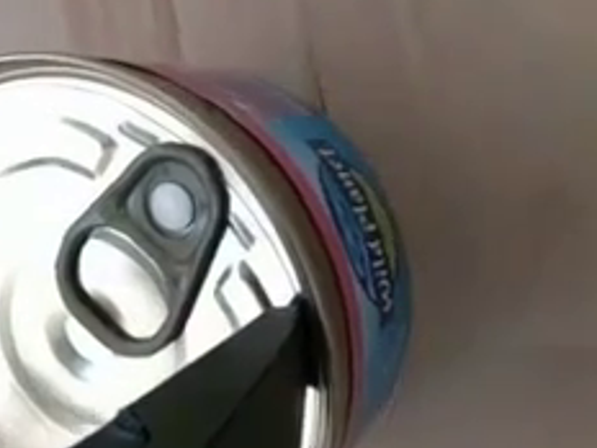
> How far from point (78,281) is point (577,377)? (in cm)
8.0 cm.
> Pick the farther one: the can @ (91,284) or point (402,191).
Point (402,191).
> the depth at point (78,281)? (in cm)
11.2 cm.
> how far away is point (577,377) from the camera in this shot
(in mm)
135 mm.
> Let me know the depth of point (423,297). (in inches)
5.7 in.
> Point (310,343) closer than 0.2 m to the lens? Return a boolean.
True
